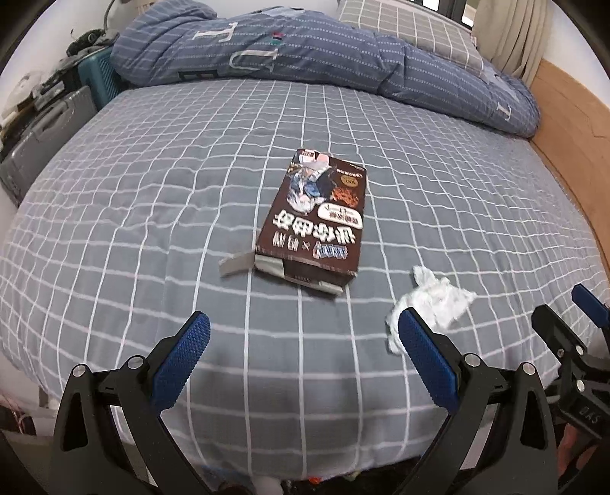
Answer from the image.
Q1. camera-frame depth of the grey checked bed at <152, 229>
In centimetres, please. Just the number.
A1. 24.0

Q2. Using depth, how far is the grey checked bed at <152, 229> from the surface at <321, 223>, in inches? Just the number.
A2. 7.9

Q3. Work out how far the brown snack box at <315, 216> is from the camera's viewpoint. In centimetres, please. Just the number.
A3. 21.6

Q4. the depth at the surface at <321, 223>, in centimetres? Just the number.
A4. 21.3

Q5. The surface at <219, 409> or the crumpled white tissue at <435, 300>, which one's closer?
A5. surface at <219, 409>

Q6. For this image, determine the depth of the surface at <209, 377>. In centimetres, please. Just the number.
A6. 16.2

